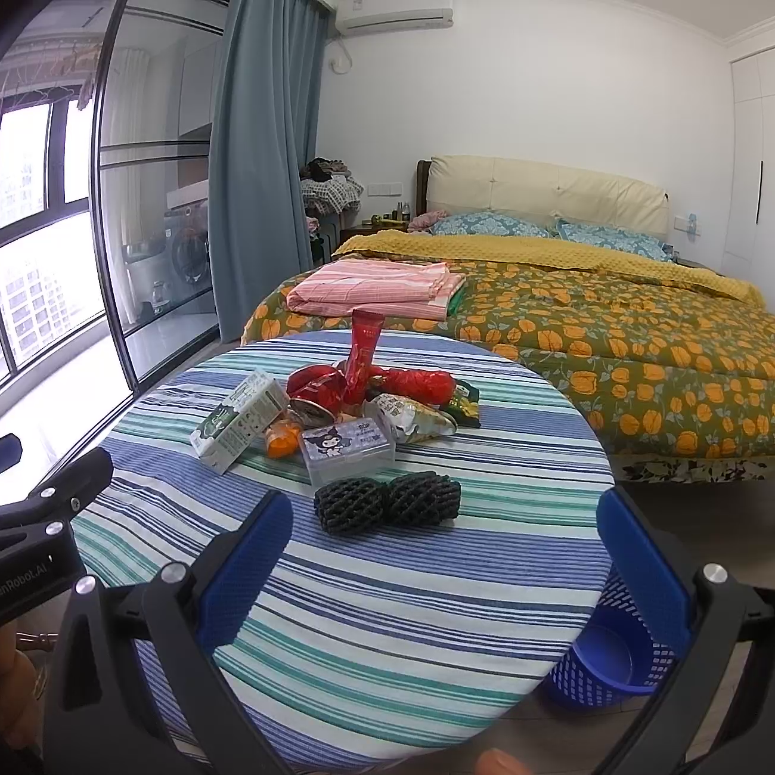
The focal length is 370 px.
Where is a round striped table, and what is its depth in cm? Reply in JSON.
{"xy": [348, 597], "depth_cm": 23.5}
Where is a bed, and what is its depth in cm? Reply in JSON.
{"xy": [652, 334], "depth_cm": 69.0}
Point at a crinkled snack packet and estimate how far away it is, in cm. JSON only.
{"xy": [411, 418], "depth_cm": 37.0}
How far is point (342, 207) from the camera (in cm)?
213.7
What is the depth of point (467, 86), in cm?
185.9
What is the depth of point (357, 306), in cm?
71.0
